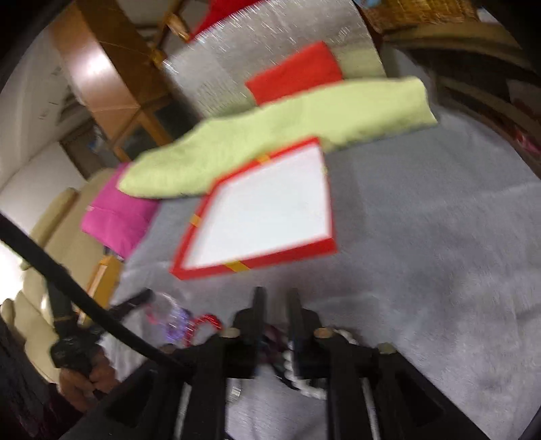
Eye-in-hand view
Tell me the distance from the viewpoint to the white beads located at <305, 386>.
about 0.134 m
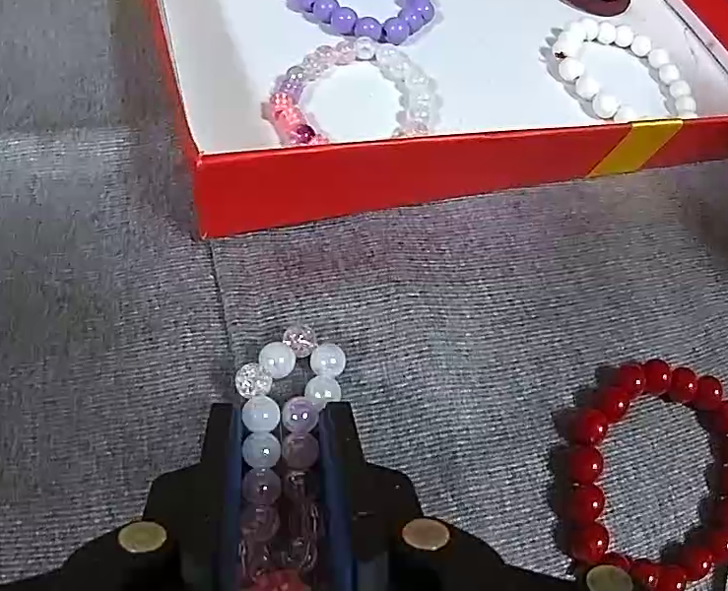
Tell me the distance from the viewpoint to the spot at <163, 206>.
about 0.157 m
